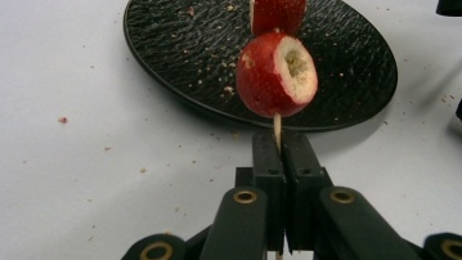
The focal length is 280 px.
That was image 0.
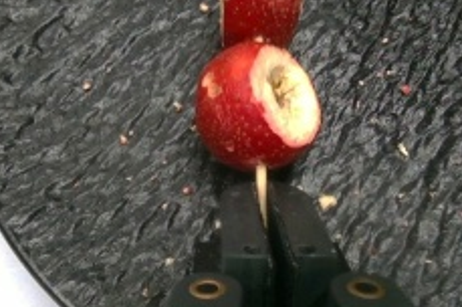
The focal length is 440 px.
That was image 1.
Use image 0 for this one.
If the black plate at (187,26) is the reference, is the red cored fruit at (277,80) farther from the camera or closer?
closer
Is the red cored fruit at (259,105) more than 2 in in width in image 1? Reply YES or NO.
NO
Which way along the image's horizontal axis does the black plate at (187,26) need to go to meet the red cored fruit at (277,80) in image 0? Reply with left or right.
right
